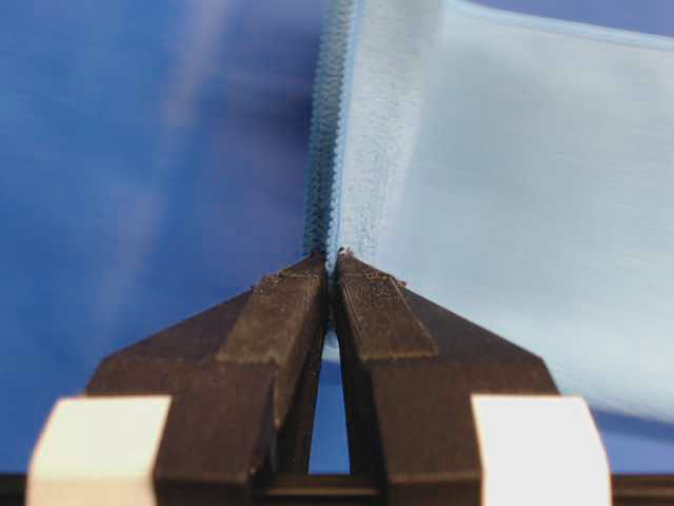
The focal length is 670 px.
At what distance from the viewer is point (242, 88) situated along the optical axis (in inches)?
9.63

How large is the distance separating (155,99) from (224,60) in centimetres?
2.9

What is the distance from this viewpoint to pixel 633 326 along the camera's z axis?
208 millimetres

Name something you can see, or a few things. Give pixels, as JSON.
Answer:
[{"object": "stitched hem", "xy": [321, 158]}]

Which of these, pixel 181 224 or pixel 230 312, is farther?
pixel 181 224

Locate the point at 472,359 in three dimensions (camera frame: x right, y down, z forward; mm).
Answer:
(20, 15, 93)

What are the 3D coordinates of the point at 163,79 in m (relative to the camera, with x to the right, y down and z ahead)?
(-0.060, -0.063, 0.249)

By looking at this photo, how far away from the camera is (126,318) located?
0.222 m

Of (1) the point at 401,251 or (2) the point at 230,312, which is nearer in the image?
(2) the point at 230,312

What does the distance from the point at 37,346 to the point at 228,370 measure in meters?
0.156

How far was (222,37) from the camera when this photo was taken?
252 millimetres

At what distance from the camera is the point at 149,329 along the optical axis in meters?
0.220

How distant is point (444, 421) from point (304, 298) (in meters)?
0.050

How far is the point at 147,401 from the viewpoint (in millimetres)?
78

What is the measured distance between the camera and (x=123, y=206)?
9.26 inches

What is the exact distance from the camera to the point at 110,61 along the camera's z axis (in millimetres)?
254

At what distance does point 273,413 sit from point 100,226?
0.539 ft

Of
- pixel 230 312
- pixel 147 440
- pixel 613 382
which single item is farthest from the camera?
pixel 613 382
